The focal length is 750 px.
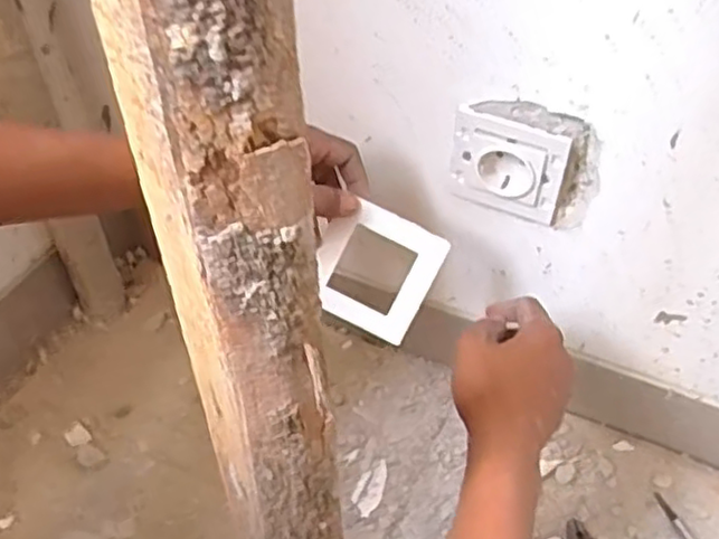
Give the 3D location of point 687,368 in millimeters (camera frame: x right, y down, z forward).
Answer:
(266, 80, 602)

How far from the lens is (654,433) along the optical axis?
0.675 meters

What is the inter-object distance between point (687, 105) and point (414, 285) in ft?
0.707

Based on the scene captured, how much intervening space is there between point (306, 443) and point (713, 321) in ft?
1.208

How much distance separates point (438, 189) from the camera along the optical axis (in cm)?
59.2

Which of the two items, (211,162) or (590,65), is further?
(590,65)

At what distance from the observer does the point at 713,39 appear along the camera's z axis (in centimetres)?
42.1

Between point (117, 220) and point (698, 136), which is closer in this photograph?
point (698, 136)

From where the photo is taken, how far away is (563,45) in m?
0.465

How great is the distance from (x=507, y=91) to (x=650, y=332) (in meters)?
0.235

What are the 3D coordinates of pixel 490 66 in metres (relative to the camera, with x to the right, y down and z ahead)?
(0.088, -0.136, 0.499)

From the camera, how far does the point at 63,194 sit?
1.300ft

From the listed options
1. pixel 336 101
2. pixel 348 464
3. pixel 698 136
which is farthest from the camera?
pixel 348 464

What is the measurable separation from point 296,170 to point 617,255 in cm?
39.0

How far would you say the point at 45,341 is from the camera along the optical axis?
2.553ft

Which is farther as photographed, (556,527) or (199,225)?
(556,527)

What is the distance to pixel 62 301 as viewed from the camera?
784 millimetres

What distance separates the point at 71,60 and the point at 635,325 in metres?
0.550

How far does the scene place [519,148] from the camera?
1.732ft

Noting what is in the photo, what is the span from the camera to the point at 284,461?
0.338 m

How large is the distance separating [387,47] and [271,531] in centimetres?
33.2

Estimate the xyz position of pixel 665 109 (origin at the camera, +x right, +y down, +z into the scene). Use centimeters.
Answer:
(19.2, -10.0, 46.3)

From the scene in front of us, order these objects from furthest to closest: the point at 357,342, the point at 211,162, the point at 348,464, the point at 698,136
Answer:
the point at 357,342 → the point at 348,464 → the point at 698,136 → the point at 211,162
